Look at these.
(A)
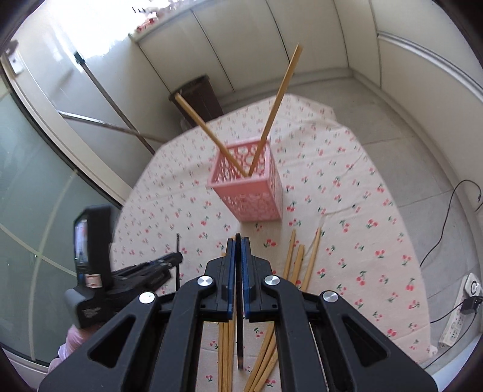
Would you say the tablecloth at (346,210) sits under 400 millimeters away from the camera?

yes

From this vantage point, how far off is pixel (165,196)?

416 millimeters

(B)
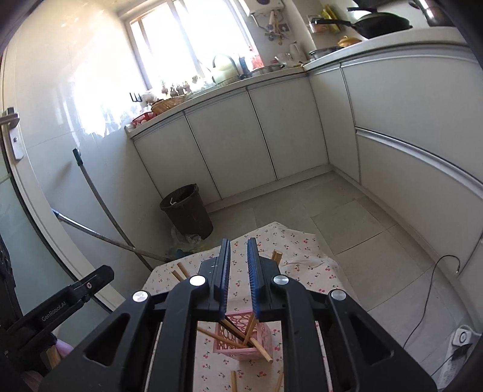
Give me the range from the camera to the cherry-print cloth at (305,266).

415 millimeters

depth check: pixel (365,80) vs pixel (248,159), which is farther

pixel (248,159)

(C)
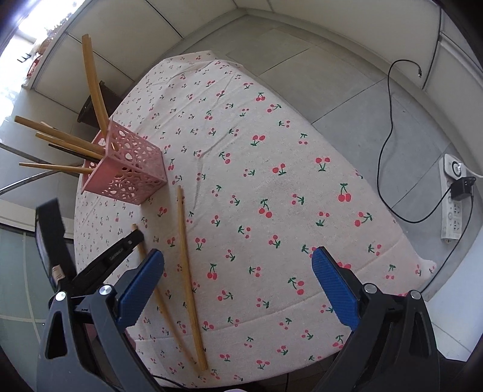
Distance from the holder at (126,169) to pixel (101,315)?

177 millimeters

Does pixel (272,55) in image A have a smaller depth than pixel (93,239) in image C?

no

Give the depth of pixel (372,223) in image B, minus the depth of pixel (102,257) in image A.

595 millimeters

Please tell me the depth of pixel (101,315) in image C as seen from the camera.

46 millimeters

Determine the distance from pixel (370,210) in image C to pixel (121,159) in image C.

256 millimeters

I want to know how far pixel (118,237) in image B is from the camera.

723 millimeters

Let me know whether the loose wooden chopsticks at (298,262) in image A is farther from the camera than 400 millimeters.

no

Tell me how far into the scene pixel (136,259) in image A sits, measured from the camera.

339 millimeters

